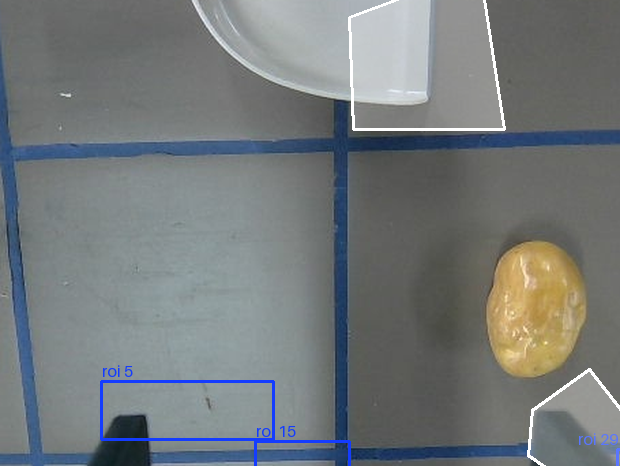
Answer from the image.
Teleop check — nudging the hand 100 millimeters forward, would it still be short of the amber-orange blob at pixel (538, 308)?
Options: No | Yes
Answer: Yes
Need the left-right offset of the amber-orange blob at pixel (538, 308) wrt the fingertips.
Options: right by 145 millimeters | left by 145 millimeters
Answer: right by 145 millimeters
